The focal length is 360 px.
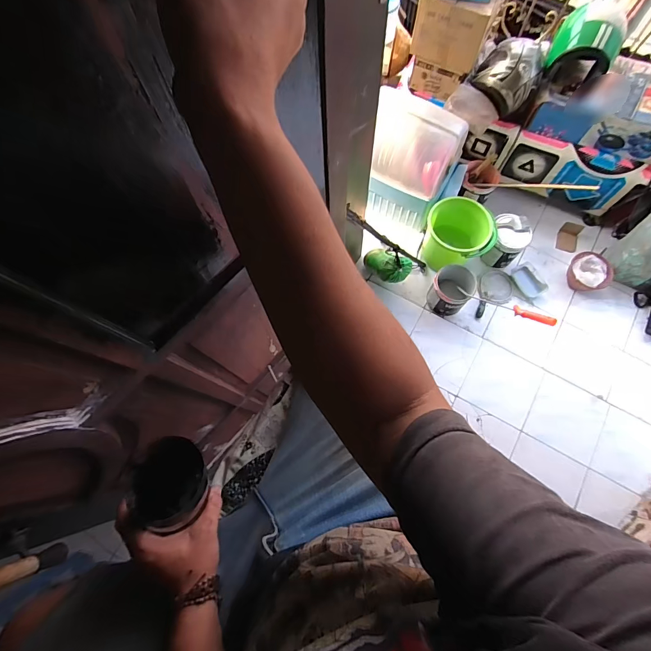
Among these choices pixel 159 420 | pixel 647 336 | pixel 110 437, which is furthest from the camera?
pixel 647 336

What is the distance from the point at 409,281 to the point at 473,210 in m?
0.41

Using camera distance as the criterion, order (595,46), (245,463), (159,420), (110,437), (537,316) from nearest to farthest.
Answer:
(245,463), (110,437), (159,420), (537,316), (595,46)

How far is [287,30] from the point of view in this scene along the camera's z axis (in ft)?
0.62

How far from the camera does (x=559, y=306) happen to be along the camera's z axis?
1.66 meters

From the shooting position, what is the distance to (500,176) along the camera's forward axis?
175.0 cm

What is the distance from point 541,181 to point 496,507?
202.0 centimetres

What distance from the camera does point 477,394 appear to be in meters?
1.54

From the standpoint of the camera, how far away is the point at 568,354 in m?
1.67

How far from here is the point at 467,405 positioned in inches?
59.90

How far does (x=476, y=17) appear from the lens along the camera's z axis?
1459mm

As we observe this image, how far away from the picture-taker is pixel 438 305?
155.2 centimetres

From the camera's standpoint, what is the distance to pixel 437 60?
1.59 meters

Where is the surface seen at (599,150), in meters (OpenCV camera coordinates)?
(1.219, -0.777, 1.576)

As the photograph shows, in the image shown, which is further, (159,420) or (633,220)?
(633,220)

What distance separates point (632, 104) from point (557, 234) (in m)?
0.57

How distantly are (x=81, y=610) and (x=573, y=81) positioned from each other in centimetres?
219.1

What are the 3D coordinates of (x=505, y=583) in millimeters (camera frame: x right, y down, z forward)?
(83, 119, 159)

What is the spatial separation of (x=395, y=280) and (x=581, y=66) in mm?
1161

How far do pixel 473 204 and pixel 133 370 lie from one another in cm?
148.7

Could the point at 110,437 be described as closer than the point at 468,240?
Yes

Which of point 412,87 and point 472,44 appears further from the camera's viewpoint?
point 412,87

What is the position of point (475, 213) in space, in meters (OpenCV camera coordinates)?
(0.655, -0.485, 1.560)
